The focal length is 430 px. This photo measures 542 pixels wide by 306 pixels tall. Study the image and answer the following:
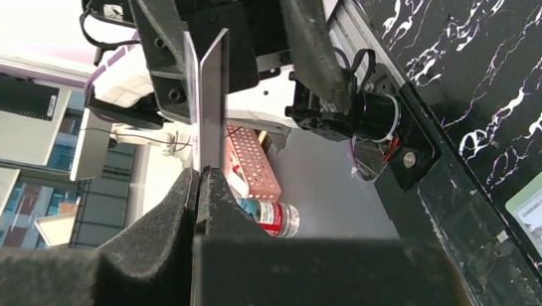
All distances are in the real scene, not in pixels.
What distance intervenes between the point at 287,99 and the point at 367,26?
25.2cm

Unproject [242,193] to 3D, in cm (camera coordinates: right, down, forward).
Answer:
(-6.1, 8.1, 89.3)

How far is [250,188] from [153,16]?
0.68m

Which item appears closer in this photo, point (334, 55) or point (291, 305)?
point (291, 305)

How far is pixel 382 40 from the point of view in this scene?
2.152 feet

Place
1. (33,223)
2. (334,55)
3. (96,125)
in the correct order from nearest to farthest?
(334,55) → (96,125) → (33,223)

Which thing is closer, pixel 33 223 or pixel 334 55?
pixel 334 55

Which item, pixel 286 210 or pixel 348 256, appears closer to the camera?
pixel 348 256

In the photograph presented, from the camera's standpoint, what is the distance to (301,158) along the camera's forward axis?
0.85 m

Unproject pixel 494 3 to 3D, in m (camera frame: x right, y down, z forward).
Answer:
(0.235, -0.159, 0.471)

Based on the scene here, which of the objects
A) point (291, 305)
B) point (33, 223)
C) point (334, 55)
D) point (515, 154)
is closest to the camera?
point (291, 305)

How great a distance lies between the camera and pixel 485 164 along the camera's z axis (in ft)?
1.48

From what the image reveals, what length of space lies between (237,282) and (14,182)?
11.056 ft

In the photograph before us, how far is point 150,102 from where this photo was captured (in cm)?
56.7

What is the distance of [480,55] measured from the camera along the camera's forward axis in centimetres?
47.7

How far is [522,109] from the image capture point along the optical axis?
42.1 cm

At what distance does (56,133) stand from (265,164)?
2782mm

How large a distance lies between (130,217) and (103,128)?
5.497 ft

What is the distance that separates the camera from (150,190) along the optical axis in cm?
272.9

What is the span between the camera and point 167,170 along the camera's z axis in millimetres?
2702

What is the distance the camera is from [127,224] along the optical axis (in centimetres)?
259.5

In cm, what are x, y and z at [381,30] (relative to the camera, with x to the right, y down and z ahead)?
(16.6, -18.7, 66.4)

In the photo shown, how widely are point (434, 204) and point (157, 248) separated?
478mm
